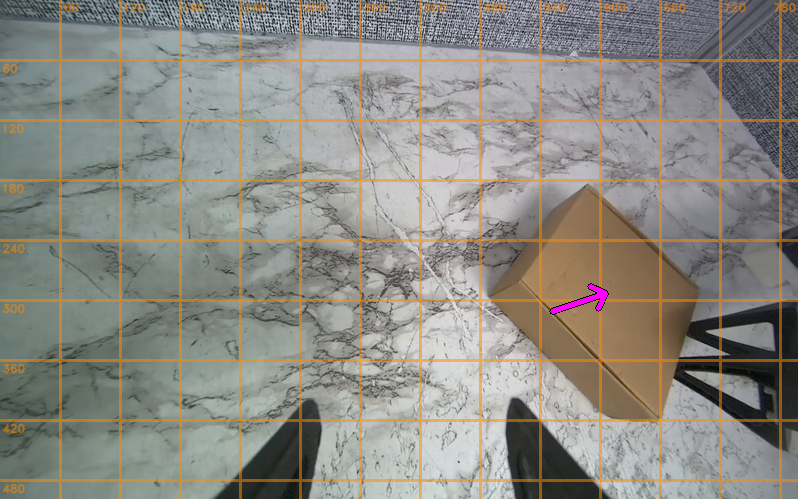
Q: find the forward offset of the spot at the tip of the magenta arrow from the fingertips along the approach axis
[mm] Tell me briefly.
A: About 142 mm along the axis.
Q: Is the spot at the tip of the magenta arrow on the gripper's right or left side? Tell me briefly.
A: Should be right.
